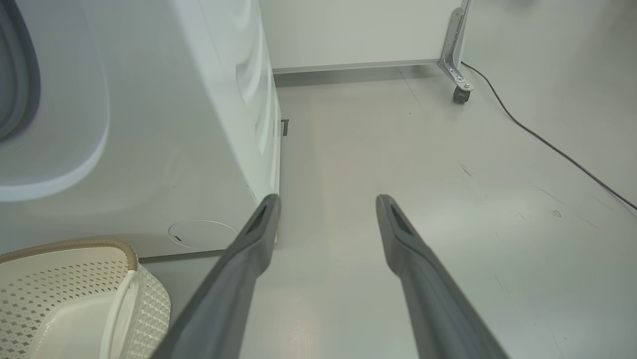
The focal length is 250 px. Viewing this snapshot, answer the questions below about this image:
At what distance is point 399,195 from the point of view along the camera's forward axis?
1.731 feet

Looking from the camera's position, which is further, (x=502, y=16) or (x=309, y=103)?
(x=502, y=16)

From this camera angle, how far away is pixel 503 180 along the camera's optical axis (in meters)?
0.539

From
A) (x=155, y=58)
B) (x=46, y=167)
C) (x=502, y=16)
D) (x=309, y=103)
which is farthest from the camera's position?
(x=502, y=16)

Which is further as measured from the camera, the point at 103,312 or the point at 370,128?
the point at 370,128

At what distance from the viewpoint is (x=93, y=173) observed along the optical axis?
0.268 metres

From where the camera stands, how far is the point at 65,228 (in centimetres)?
33.4

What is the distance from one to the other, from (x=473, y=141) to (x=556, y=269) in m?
0.355

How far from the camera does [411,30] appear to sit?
0.714 meters

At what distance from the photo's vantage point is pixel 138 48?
18.4 centimetres

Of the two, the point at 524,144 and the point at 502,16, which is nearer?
the point at 524,144

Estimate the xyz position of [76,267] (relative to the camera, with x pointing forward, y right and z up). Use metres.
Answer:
(0.350, -0.365, -0.105)

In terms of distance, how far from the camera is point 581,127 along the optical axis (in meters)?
0.644

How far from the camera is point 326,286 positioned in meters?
0.411

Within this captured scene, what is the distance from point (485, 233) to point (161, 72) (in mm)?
552

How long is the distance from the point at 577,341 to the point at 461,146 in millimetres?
450

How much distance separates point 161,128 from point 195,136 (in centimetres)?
3.1

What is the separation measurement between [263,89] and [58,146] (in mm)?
302

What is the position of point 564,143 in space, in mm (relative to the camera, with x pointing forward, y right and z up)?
(608, 648, 143)

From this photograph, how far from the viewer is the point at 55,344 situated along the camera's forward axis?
359 millimetres

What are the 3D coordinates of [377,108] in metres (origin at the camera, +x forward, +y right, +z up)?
(0.747, 0.184, 0.277)

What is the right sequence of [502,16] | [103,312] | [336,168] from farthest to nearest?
[502,16], [336,168], [103,312]

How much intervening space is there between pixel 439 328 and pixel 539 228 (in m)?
0.567
